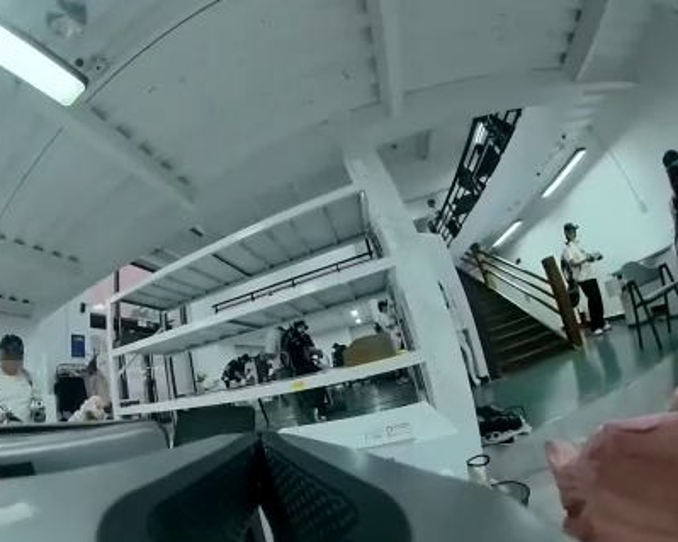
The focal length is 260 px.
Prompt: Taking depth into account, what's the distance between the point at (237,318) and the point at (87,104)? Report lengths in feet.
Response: 5.7 ft

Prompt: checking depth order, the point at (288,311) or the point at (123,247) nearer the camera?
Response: the point at (288,311)

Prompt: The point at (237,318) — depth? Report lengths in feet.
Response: 4.3 ft

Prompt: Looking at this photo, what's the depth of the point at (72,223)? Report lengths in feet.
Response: 5.5 ft

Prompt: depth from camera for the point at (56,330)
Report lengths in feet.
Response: 8.6 ft

